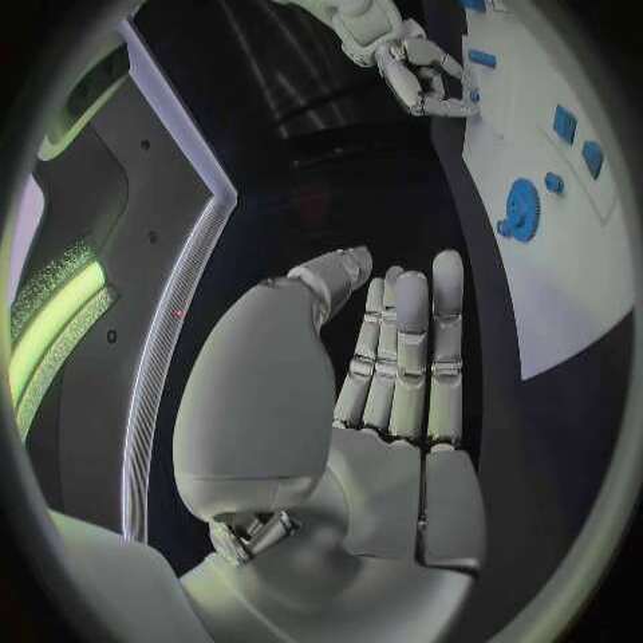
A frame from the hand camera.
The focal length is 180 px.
How far away does the surface at 196,255 sit from the point where this was shot? Report lengths in metres. Leave out the unit. -> 1.097
Work out how far the surface at 180,287 is from the surface at 184,223. Report lengths in metres. Leave out the unit. -> 0.368
I want to know how far the surface at 184,223 is from the camera. Report lengths in metres. Leave out the unit. -> 0.997
